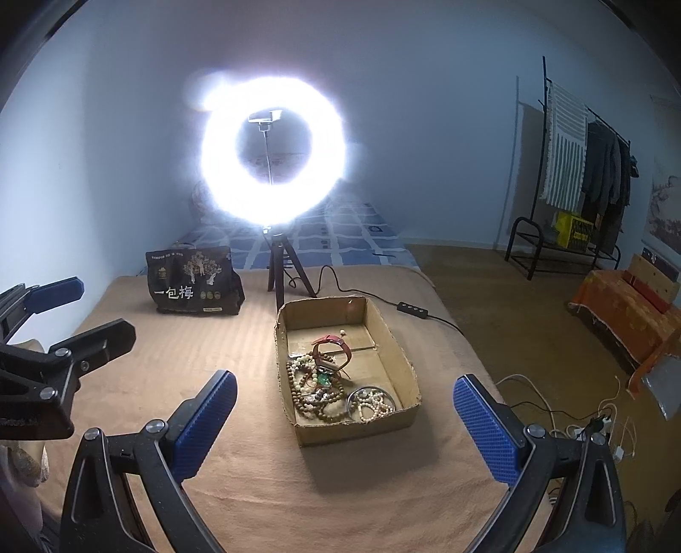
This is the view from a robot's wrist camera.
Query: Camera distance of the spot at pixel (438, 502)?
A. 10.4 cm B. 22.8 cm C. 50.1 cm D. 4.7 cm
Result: B
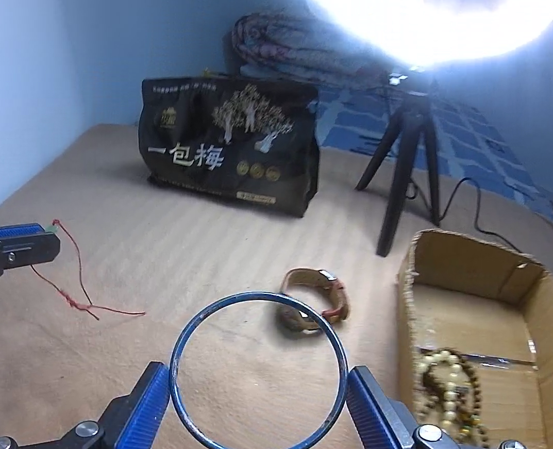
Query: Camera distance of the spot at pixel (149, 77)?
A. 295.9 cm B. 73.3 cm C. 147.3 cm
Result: B
